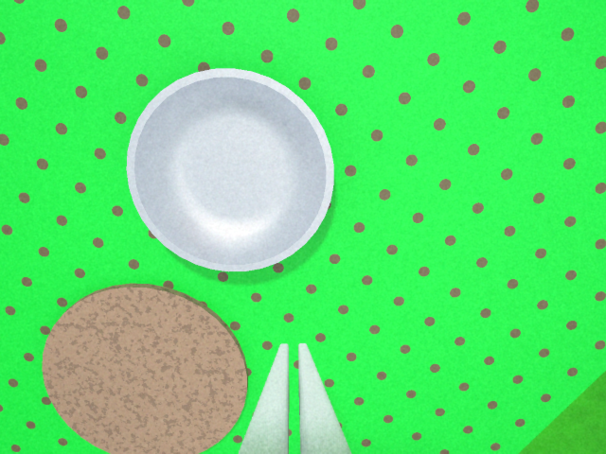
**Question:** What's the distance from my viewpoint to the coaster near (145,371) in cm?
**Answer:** Approximately 24.5 centimeters.

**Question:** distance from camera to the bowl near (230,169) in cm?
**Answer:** It's 21.3 centimeters away.

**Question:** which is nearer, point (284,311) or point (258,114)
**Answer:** Point (258,114) is nearer.

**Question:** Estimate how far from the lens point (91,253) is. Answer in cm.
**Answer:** It's 23.0 centimeters away.

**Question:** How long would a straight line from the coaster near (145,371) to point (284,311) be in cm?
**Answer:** Estimated: 7.2 centimeters.

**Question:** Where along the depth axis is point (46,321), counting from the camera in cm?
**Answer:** Approximately 24.2 centimeters.

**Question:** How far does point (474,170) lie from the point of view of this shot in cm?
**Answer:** It's about 21.7 centimeters away.

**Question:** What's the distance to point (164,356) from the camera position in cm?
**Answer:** The depth is 24.2 centimeters.

